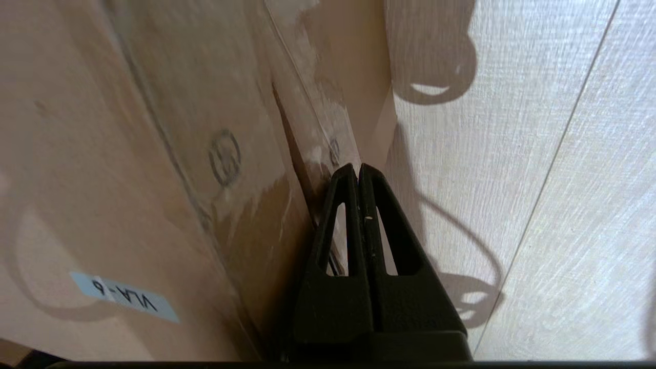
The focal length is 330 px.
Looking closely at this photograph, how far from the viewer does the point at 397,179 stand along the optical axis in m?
0.298

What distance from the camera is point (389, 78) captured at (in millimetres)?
226

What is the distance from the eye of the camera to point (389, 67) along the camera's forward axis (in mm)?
224

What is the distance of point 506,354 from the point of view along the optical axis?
1.442 ft

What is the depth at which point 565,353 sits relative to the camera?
39.4 cm

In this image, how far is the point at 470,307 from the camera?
403 millimetres

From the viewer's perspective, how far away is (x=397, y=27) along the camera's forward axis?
207 millimetres

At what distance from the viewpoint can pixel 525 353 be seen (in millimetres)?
424
